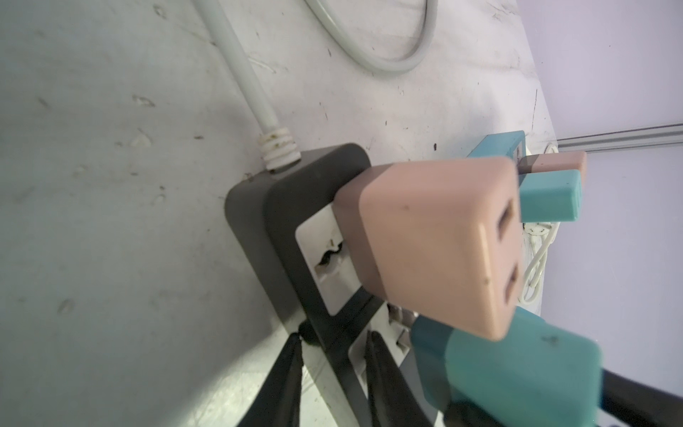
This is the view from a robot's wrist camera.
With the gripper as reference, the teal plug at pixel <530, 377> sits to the right.
